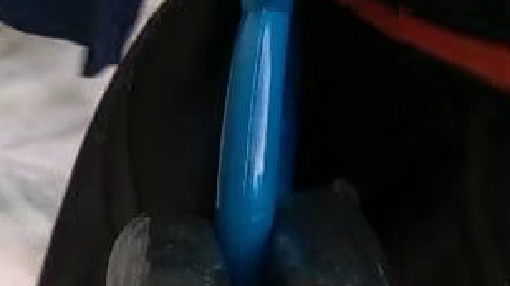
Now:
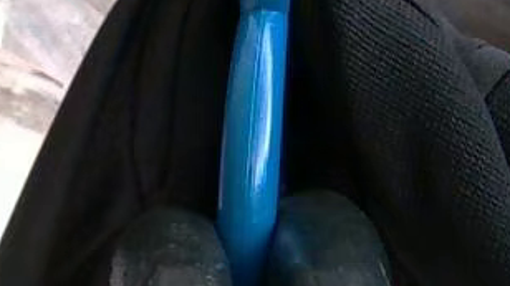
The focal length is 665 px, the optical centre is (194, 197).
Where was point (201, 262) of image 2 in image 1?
on the gripper
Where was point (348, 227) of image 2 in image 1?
on the gripper
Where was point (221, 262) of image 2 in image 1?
on the gripper
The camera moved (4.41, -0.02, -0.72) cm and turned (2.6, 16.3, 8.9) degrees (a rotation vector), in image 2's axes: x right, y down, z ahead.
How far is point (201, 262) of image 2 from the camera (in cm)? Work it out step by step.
Same point in image 1: it moves with the camera, so can't triangulate
Depth ≈ 7.6 cm
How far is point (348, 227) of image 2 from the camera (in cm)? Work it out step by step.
Same point in image 1: it moves with the camera, so can't triangulate
Depth ≈ 8.5 cm
